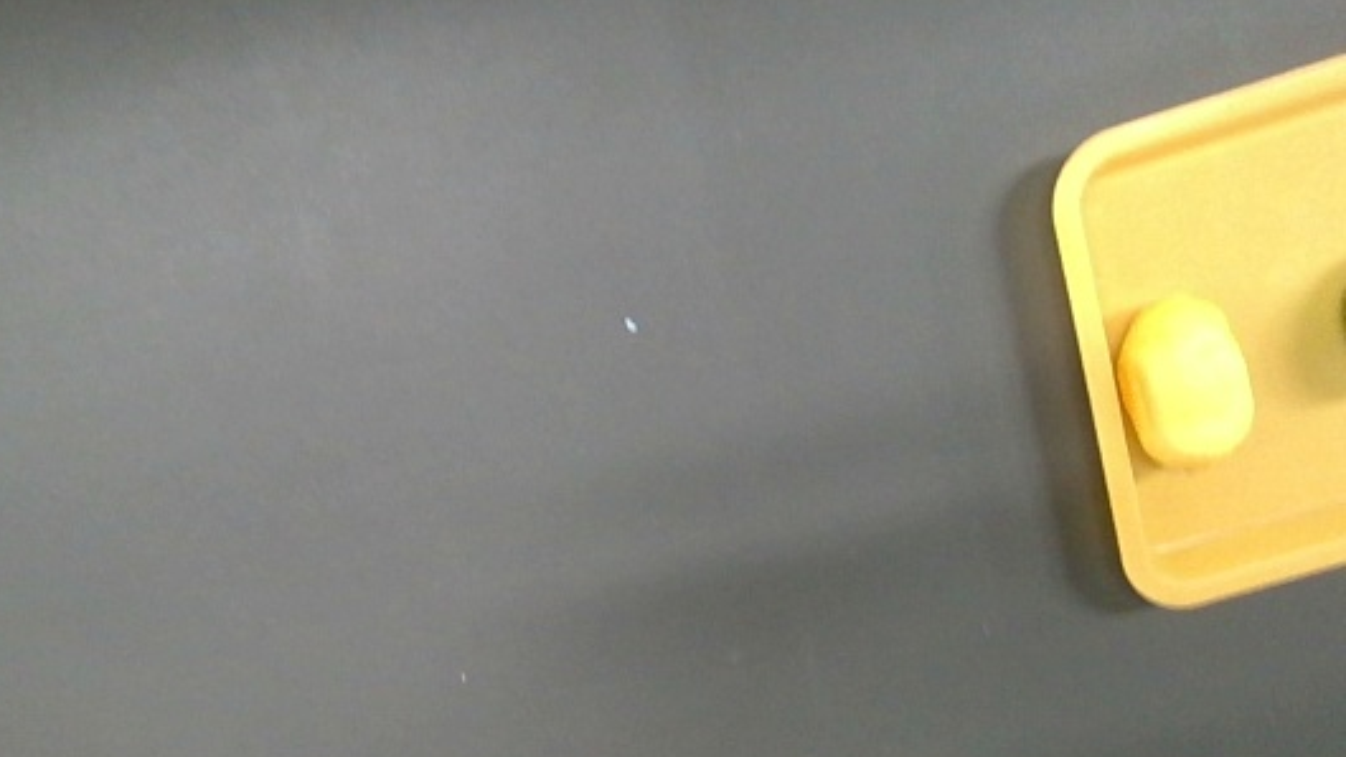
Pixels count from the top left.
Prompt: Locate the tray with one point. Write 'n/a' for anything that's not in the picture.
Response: x=1245, y=199

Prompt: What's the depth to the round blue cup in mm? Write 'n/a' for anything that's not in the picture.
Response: n/a

